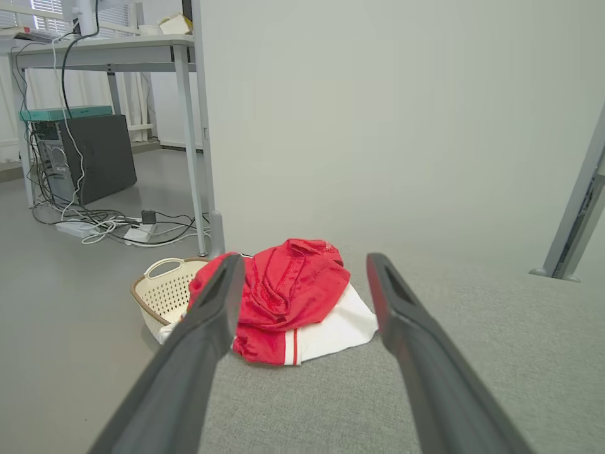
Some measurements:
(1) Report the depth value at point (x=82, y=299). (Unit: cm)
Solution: About 102.7 cm.
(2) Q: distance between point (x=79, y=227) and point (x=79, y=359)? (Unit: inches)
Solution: 33.8 in
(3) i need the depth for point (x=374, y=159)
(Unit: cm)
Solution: Roughly 81.7 cm.
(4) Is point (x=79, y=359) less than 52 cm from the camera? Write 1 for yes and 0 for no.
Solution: 0
